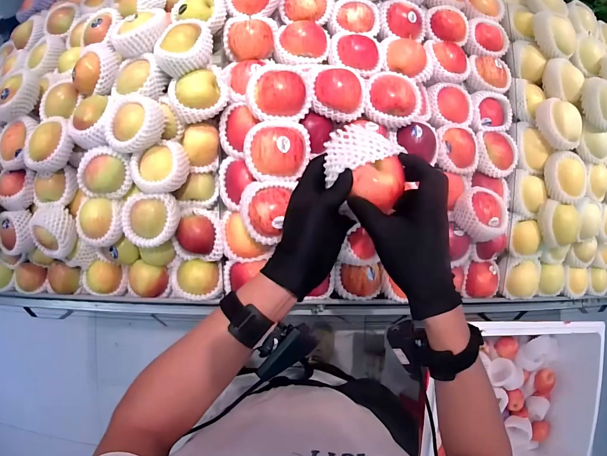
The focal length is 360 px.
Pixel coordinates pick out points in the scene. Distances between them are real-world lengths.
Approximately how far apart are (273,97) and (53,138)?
1.078 ft

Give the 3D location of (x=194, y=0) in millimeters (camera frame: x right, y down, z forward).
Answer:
(-171, -362, 467)

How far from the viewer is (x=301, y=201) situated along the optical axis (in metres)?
0.364

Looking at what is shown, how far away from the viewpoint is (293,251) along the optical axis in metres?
0.345

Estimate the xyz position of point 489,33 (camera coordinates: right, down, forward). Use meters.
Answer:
(0.346, -0.389, 0.555)

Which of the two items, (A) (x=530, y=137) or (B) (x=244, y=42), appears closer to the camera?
(B) (x=244, y=42)

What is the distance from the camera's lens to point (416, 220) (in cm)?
33.5

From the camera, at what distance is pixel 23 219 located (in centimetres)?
47.9

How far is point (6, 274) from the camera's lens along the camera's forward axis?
546mm

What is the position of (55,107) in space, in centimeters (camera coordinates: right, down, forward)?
(-39.6, -20.7, 45.7)

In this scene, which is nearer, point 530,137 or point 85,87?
point 85,87

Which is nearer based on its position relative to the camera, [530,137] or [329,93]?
[329,93]

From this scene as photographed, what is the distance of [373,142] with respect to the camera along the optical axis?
1.202 ft

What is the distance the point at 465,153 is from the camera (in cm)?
57.2

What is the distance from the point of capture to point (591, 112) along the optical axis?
479 mm

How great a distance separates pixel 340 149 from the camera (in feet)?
1.214

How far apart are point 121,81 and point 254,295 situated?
0.394 metres

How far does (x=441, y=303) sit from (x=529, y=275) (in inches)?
16.47

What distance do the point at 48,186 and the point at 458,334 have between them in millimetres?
623

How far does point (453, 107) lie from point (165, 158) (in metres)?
0.485

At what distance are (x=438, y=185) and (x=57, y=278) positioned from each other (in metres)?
0.623
